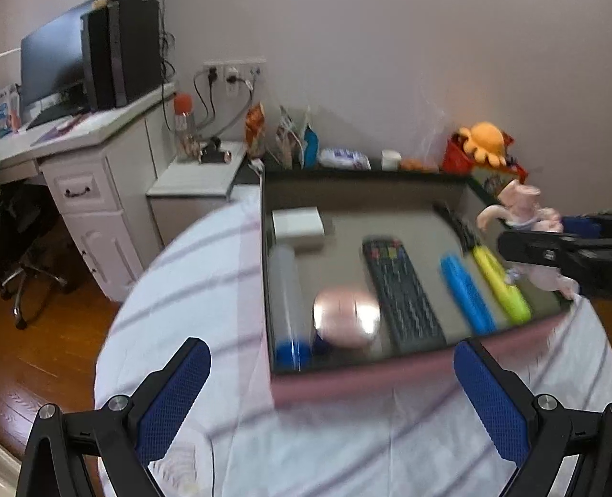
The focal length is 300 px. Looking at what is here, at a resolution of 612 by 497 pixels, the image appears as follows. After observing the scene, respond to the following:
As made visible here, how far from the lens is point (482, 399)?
76 mm

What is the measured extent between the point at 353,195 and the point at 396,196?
0.187 feet

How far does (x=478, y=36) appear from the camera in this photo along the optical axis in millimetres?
778

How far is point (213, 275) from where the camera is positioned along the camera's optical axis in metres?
0.275

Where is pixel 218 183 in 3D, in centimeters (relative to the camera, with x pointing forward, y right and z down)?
(92.8, -28.9, -21.4)

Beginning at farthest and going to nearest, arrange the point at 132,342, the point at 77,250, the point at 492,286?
the point at 77,250 → the point at 492,286 → the point at 132,342

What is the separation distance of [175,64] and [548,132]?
1.711 meters

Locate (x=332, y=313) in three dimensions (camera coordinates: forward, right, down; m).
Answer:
(0.188, 0.017, 0.042)

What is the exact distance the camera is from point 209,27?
83.8 cm

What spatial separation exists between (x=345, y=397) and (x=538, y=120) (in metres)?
1.489

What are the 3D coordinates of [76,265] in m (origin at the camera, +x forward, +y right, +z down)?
(1.182, -1.188, 0.078)

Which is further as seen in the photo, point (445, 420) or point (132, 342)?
point (132, 342)

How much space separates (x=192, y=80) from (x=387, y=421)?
1244mm

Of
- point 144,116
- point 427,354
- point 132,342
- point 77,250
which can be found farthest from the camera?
point 77,250

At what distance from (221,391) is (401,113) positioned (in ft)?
3.780

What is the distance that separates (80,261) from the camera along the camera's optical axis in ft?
3.934

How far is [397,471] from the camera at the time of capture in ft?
0.495

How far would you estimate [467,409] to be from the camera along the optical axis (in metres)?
0.182

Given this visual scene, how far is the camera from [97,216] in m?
0.754

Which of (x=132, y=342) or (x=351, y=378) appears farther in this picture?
(x=132, y=342)

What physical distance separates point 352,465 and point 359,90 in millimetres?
1139

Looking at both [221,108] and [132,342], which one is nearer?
[132,342]

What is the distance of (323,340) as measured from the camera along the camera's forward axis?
0.583 ft
